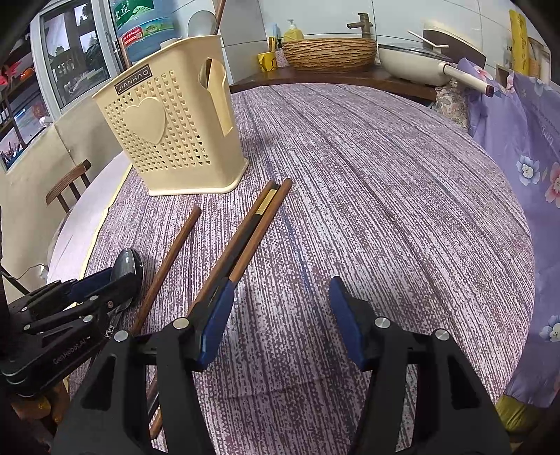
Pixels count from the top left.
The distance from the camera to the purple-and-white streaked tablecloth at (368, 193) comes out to 0.182 m.
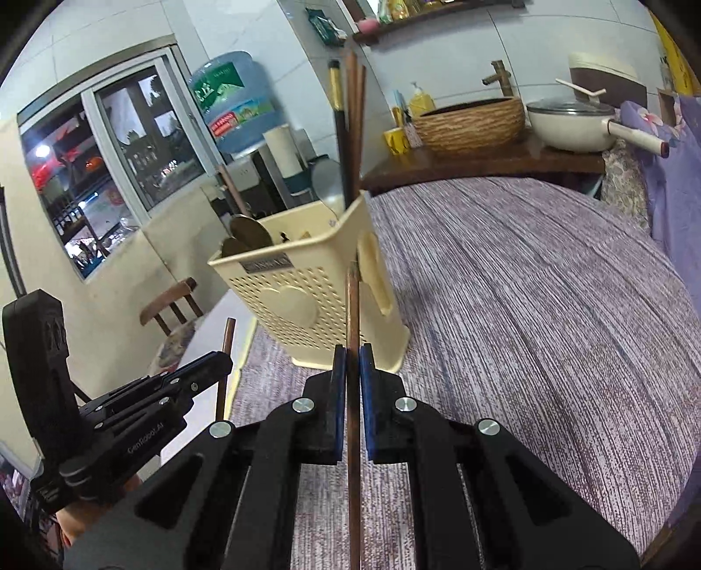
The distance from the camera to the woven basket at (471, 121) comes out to 0.564 m.
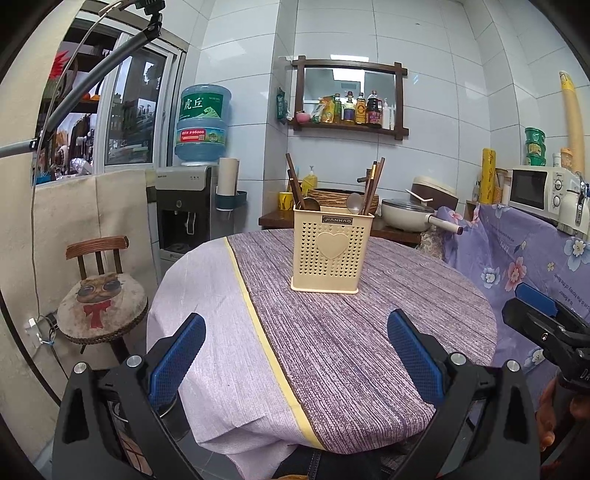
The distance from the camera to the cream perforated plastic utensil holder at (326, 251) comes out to 0.396 m.
